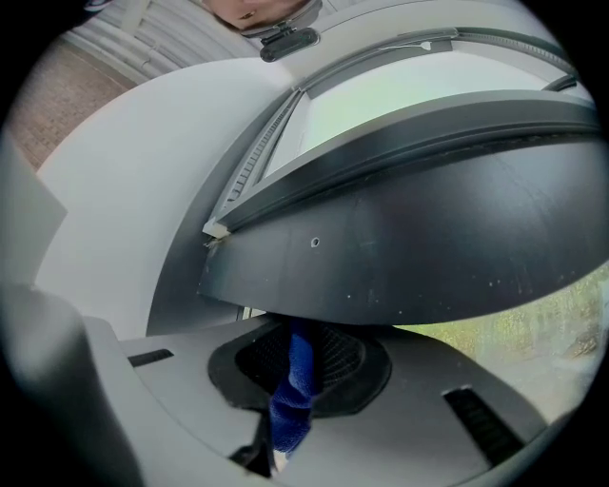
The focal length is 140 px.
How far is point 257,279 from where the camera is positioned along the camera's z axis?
9.0 cm

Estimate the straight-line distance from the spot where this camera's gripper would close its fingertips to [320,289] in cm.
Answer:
5.5

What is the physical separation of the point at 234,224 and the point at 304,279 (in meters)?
0.11

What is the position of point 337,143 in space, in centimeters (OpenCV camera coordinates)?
(1.9, -5.4, 7.2)

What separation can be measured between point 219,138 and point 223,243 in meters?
0.26

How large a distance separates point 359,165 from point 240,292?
0.12 m

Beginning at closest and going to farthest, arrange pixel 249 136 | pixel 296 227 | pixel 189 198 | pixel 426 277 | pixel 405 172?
pixel 426 277 → pixel 405 172 → pixel 296 227 → pixel 189 198 → pixel 249 136

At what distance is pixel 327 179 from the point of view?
8.5cm

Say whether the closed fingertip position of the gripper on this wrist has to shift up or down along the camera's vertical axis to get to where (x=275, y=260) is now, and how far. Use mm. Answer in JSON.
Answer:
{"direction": "up", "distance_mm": 39}

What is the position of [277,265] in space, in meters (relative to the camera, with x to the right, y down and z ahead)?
(-0.016, 0.017, 0.084)

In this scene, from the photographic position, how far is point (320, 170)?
83 mm

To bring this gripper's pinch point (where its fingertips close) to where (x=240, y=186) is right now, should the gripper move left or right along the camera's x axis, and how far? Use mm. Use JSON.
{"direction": "left", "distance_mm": 82}

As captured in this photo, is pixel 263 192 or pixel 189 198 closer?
pixel 263 192

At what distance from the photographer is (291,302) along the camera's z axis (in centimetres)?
7.3

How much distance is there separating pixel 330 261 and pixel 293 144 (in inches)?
13.44

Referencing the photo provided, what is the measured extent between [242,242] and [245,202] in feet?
0.12

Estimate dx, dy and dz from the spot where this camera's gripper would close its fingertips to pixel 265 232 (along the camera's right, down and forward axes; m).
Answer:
(-0.023, -0.057, 0.002)

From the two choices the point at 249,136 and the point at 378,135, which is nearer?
the point at 378,135

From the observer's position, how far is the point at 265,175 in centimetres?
22.5

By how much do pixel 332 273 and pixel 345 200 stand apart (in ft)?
0.13

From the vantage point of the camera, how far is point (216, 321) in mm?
149

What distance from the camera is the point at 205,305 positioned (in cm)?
14.4

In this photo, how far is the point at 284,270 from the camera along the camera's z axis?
0.08 metres

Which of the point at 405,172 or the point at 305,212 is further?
the point at 305,212

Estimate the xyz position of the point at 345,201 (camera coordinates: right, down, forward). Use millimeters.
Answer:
(23, -20, 75)

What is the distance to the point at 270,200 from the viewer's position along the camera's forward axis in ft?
0.36

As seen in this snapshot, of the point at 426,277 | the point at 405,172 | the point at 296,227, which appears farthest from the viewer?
the point at 296,227
